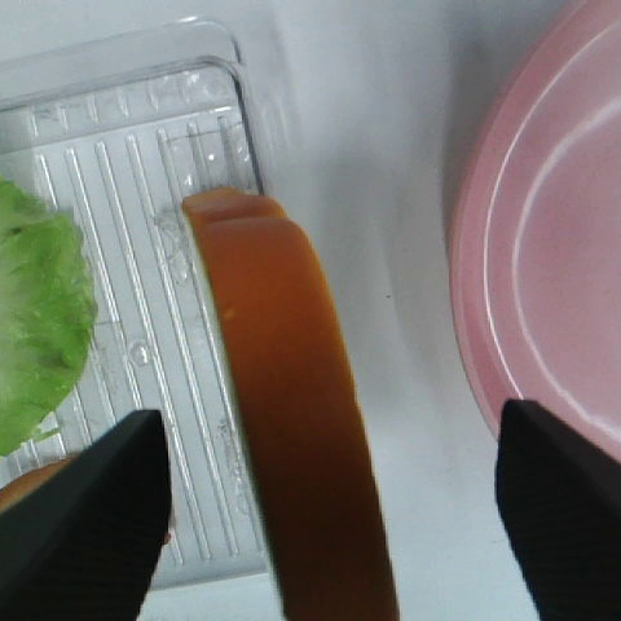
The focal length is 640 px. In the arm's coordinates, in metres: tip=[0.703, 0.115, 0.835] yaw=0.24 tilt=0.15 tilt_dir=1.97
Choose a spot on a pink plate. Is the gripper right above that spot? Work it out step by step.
Pink plate: at (598, 239)
Where the gripper would land: (327, 450)
Offset right in the picture ≈ 0.091 m
Offset up in the picture ≈ 0.027 m
Picture right, in the arm's axes = (cos(yaw), sin(yaw)) = (cos(0.24), sin(0.24)) = (0.971, 0.238)
Picture up, in the arm's axes = (-sin(yaw), cos(yaw)) = (-0.238, 0.971)
Move = offset right · picture right + offset up · picture up = 0.091 · (0.971, 0.238) + 0.027 · (-0.238, 0.971) = (0.082, 0.048) m
New position = tip + move = (0.703, 0.115) + (0.082, 0.048) = (0.785, 0.163) m
Length of the move = √(0.082² + 0.048²) = 0.095 m
Lined up (within 0.02 m)? 0.095 ≥ 0.02, so no
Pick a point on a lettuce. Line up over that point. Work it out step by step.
Lettuce: at (3, 283)
Where the gripper would land: (327, 450)
Offset right in the picture ≈ -0.109 m
Offset up in the picture ≈ 0.008 m
Picture right, in the arm's axes = (cos(yaw), sin(yaw)) = (cos(0.24), sin(0.24)) = (0.971, 0.238)
Picture up, in the arm's axes = (-sin(yaw), cos(yaw)) = (-0.238, 0.971)
Move = offset right · picture right + offset up · picture up = -0.109 · (0.971, 0.238) + 0.008 · (-0.238, 0.971) = (-0.108, -0.018) m
New position = tip + move = (0.703, 0.115) + (-0.108, -0.018) = (0.595, 0.097) m
Length of the move = √((-0.108)² + (-0.018)²) = 0.109 m
Lined up already (within 0.02 m)? 0.109 ≥ 0.02, so no
